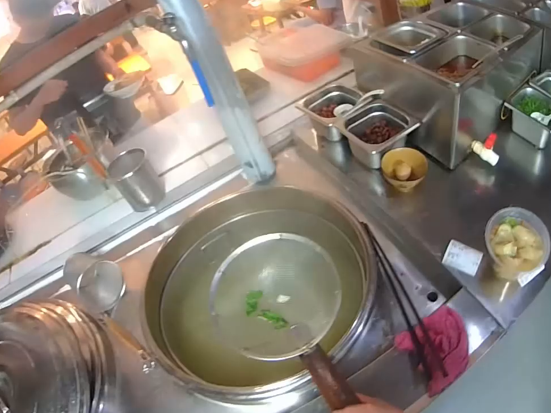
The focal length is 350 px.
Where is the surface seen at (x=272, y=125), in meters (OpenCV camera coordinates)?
(-0.008, -0.264, 1.131)

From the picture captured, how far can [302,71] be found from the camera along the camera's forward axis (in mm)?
1200

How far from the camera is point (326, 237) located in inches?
31.02

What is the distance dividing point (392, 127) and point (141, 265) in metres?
0.78

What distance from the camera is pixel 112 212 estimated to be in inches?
41.65

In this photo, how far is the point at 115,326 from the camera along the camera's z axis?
2.427 ft

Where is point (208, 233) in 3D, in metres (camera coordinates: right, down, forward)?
(-0.168, 0.069, 0.874)

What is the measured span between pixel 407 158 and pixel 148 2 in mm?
735

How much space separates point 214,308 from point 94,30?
0.70 m

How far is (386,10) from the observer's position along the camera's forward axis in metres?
1.14

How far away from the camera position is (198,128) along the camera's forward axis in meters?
1.47

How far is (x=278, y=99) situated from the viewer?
1198 millimetres

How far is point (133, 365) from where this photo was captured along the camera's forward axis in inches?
26.16

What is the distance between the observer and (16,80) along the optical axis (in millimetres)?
637

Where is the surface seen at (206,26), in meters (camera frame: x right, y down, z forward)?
(-0.144, -0.402, 0.694)
